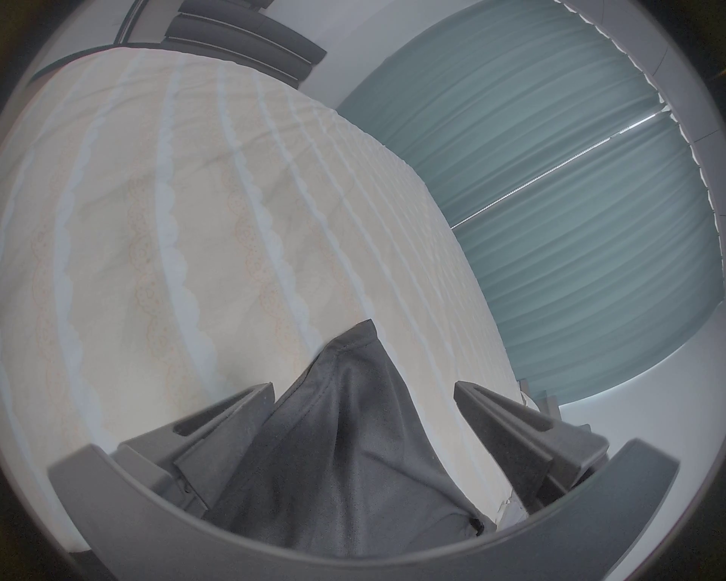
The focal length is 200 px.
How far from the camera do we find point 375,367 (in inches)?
6.56

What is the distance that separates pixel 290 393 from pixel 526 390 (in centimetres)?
177.0

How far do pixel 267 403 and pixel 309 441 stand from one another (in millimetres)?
46

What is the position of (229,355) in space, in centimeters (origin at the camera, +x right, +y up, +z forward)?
(-8.0, -3.9, 10.1)

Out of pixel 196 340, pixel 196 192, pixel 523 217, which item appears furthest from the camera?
pixel 523 217

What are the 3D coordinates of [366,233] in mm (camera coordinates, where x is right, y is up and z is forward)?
(6, 81, 274)

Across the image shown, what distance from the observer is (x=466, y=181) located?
1.152m

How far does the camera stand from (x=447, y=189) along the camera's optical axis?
1239 mm

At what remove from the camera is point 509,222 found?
3.500ft

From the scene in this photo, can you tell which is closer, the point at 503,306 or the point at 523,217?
the point at 523,217

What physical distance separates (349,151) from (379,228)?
0.730 ft

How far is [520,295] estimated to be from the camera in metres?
1.125

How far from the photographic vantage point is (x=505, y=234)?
1.103 m

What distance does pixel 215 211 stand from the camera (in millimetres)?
124

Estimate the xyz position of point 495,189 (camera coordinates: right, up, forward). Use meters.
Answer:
(0.887, 0.664, 1.054)

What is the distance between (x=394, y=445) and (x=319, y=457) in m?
0.071

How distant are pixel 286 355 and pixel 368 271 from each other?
0.473ft

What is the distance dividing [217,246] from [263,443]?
0.433ft

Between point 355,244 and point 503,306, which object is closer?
point 355,244

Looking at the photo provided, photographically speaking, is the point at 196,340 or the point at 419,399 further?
the point at 419,399

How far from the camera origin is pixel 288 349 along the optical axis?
130mm

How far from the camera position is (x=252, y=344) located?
114mm

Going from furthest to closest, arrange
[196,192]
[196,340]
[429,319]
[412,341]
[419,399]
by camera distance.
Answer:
[429,319]
[412,341]
[419,399]
[196,192]
[196,340]
